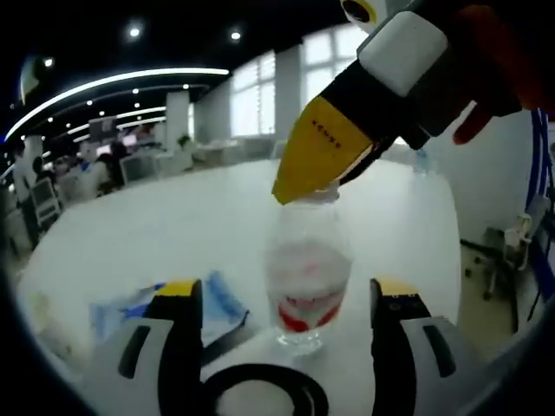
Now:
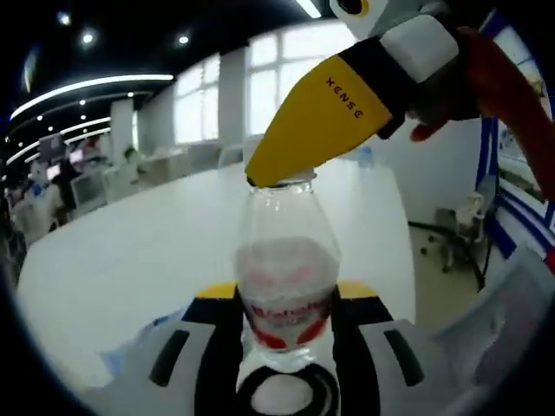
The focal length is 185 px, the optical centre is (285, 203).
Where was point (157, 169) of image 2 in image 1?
[211, 158]
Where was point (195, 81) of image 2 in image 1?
[251, 77]
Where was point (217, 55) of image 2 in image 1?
[271, 53]
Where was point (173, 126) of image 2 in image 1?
[229, 119]
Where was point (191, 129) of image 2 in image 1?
[248, 123]
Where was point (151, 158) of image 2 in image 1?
[206, 147]
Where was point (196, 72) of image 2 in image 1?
[251, 68]
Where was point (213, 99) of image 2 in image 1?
[270, 95]
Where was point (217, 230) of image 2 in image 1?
[252, 212]
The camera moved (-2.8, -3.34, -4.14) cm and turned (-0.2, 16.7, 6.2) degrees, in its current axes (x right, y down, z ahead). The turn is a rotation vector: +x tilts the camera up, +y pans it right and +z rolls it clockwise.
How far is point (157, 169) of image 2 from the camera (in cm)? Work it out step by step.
Same point in image 1: (211, 158)
Lens distortion: too large to triangulate
Depth by eye ≈ 269.3 cm
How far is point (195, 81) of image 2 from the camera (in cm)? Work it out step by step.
Same point in image 1: (251, 77)
Lens distortion: too large to triangulate
Depth by eye ≈ 288.5 cm
